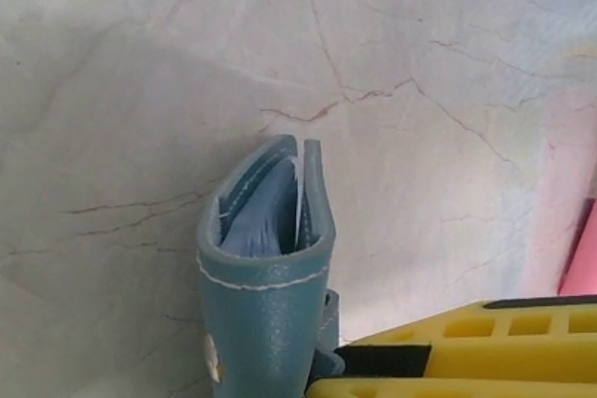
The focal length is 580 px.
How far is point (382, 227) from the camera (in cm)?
18.2
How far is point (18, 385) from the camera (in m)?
0.10
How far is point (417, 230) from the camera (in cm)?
19.9
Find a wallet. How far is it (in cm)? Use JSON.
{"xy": [264, 299], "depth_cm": 7.0}
